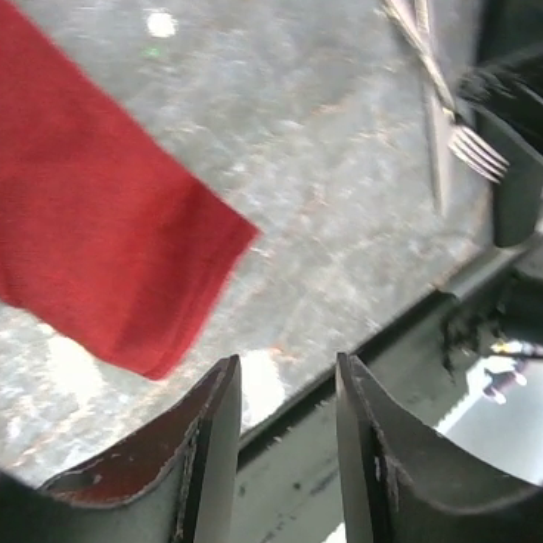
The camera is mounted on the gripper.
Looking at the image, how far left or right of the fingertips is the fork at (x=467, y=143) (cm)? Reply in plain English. Close to 13.8 centimeters right.
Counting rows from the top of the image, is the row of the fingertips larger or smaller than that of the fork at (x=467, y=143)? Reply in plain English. The row number is larger for the fingertips.
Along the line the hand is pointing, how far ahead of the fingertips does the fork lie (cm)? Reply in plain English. 29.6 centimeters ahead.
